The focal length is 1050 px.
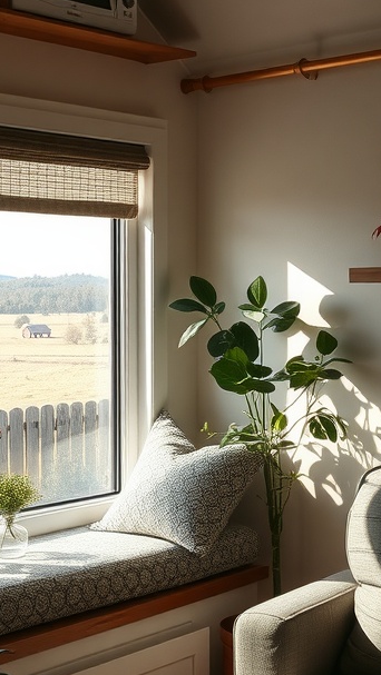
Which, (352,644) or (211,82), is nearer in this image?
(352,644)

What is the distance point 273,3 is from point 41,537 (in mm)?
1849

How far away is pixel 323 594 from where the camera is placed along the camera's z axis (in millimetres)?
2729

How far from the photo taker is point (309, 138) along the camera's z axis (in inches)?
137

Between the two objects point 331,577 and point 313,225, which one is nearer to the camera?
point 331,577

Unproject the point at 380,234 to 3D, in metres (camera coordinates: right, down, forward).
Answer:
(0.59, -0.32, 3.31)

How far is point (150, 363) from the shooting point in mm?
3644

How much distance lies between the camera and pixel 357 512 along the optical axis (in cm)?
282

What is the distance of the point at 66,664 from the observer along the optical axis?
2844 millimetres

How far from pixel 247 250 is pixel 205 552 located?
1.08 m

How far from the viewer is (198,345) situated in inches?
151

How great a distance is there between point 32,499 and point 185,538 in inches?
19.4

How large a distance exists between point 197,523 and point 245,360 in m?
0.53

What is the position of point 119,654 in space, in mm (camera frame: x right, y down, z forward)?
(-204, 916, 2992)

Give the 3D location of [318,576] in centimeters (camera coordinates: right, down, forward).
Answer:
(42, 80, 348)

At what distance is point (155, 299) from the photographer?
12.0 feet

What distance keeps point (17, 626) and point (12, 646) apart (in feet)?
0.21

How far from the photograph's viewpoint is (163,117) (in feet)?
12.1

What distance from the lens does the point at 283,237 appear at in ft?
11.7

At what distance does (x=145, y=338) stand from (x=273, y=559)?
88cm

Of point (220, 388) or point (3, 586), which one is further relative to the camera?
point (220, 388)
